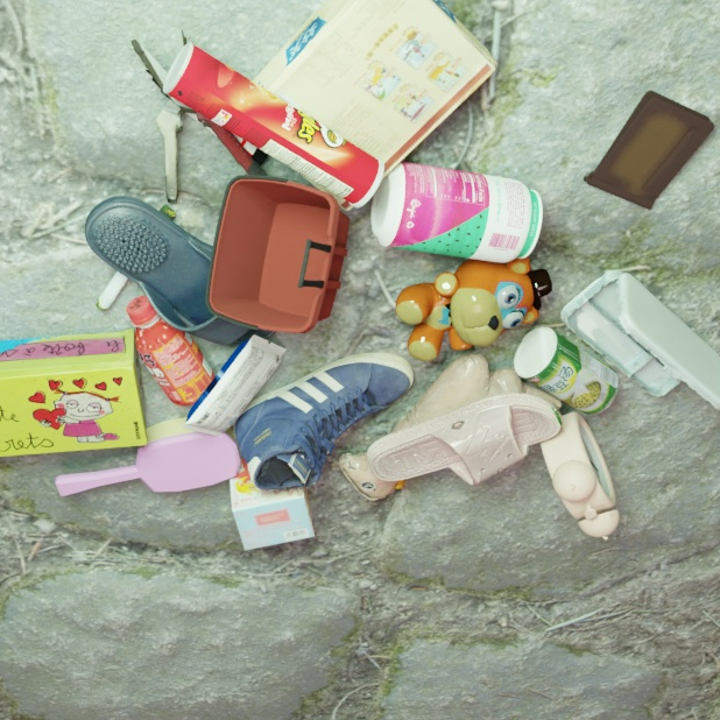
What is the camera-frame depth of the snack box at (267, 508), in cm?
136.4
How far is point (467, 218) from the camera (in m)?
1.081
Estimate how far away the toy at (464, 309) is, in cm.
120.9
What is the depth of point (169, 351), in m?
1.181
